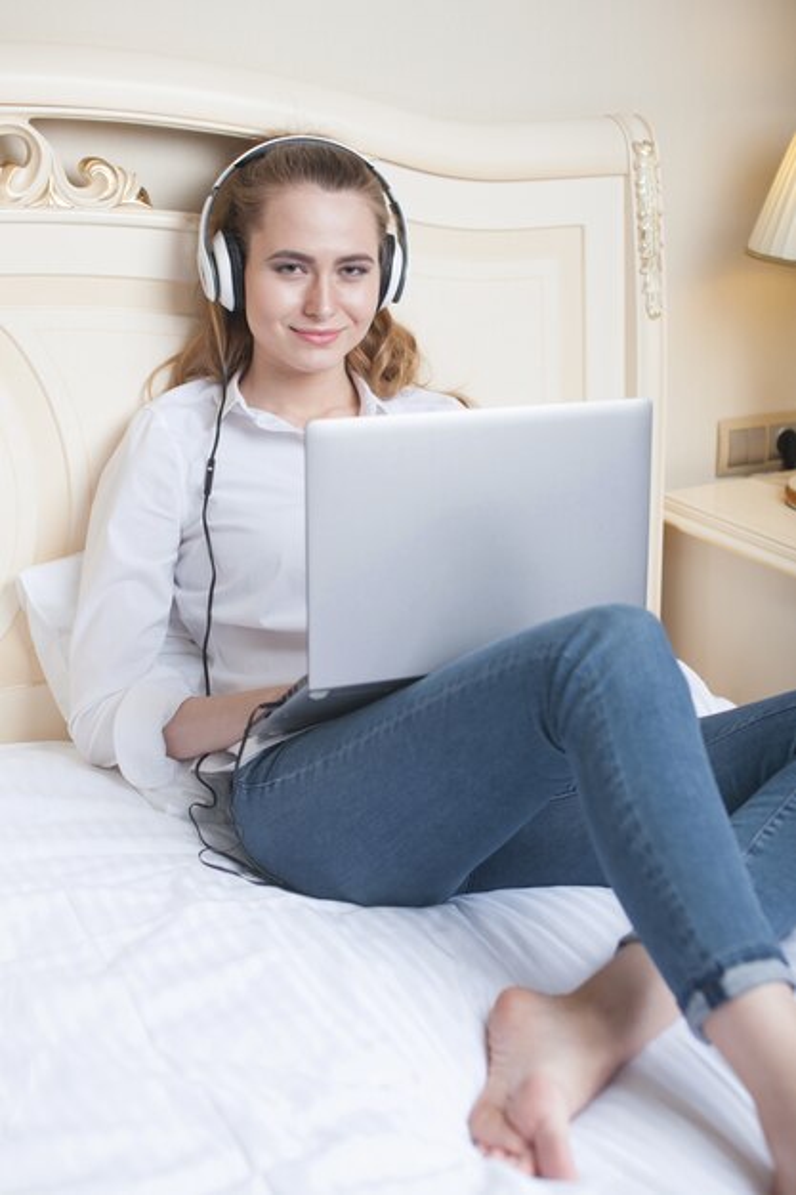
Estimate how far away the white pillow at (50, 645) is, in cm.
146.1
